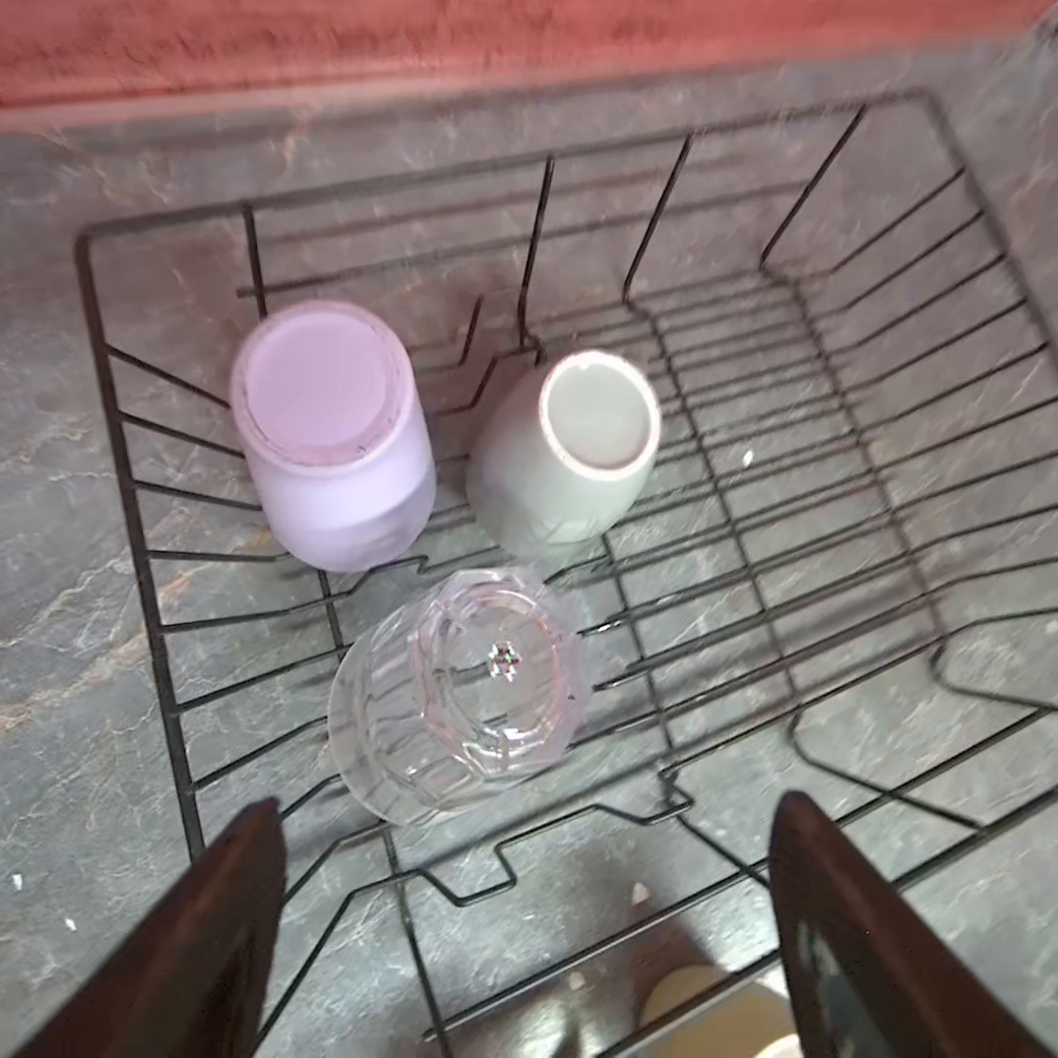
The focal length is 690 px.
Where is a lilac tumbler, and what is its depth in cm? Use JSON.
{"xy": [320, 386], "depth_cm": 23.0}
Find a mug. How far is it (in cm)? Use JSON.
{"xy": [564, 454], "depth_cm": 27.0}
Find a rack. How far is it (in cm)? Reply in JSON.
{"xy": [882, 615], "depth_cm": 42.9}
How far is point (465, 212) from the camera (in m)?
0.44
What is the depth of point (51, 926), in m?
0.30
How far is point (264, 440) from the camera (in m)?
0.22
